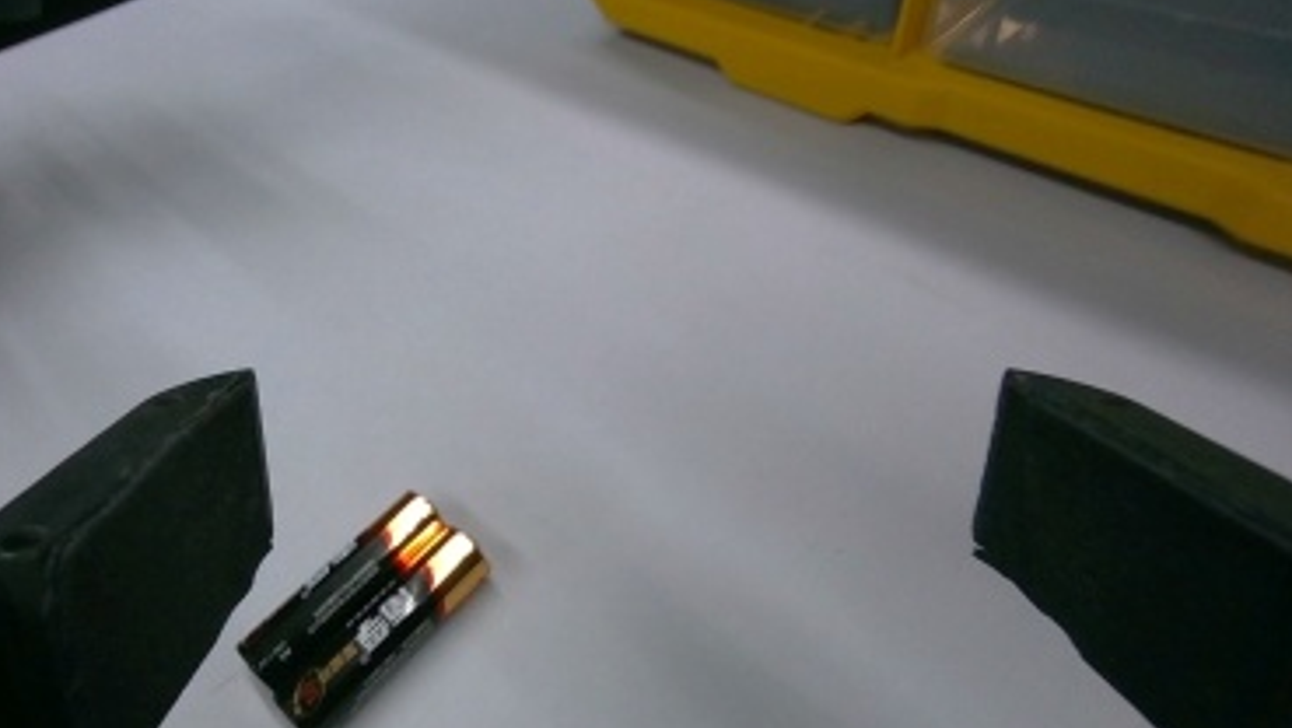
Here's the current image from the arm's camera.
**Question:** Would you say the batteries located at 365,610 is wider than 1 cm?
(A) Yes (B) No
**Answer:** (A) Yes

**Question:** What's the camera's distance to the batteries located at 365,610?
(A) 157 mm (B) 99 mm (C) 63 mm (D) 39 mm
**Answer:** (A) 157 mm

